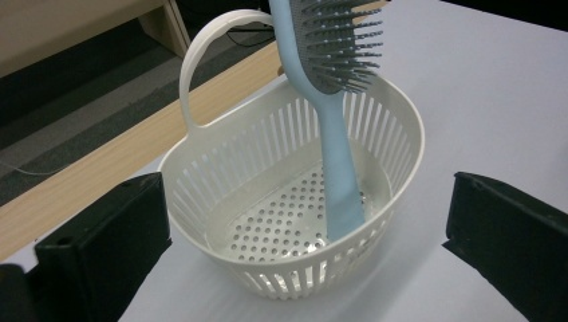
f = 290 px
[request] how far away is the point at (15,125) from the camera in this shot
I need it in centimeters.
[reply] ~151.1 centimeters
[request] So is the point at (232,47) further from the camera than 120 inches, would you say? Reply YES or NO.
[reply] NO
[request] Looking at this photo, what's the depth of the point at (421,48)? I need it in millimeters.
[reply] ~388 millimeters
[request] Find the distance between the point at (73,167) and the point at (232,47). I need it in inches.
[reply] ~63.2 inches
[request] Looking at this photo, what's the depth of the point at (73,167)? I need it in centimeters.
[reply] ~35.1 centimeters
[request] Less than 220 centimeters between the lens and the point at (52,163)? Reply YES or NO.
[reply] YES
